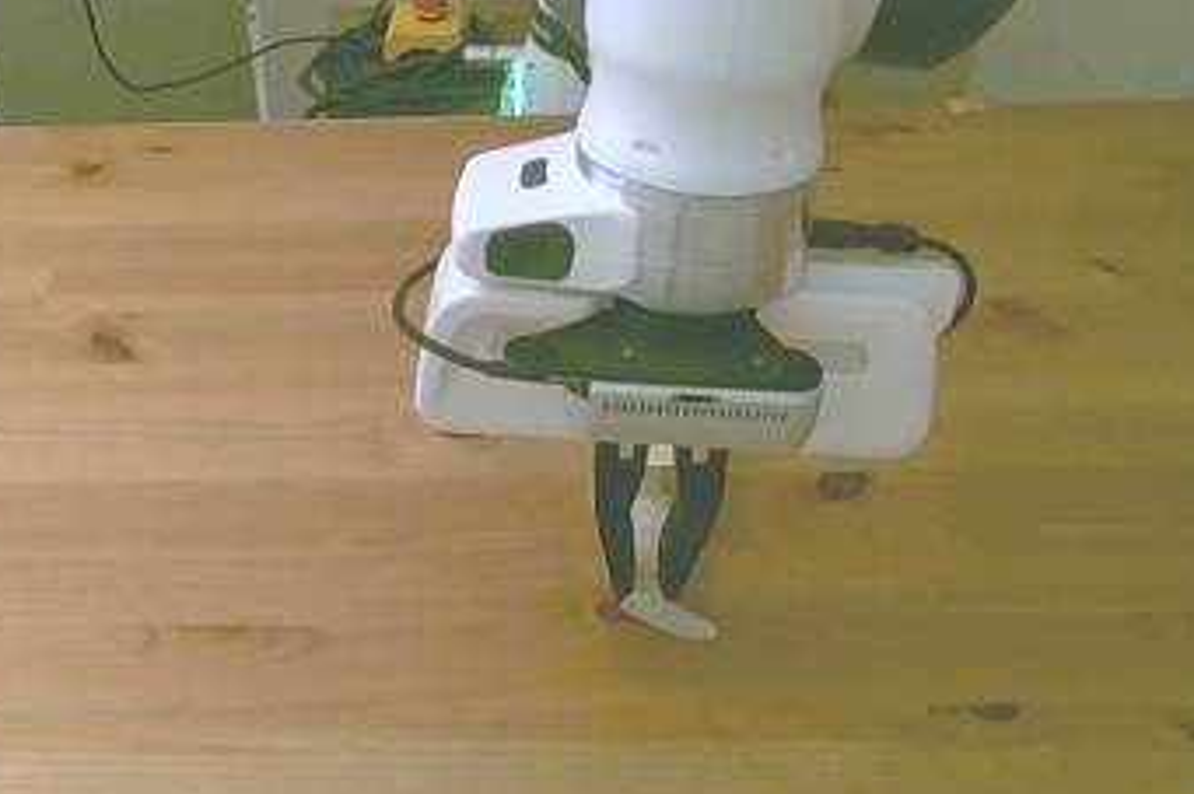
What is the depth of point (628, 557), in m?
0.573
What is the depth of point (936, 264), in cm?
50.2
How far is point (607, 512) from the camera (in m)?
0.563
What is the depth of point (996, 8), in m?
0.511
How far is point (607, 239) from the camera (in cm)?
47.3
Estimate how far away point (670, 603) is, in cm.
58.2
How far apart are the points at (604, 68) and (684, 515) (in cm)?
20.3
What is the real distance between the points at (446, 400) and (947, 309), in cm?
19.1
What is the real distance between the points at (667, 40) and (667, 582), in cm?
25.5
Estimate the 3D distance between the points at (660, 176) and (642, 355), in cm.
9.0
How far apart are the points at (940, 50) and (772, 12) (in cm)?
13.0
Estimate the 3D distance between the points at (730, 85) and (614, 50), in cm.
4.0
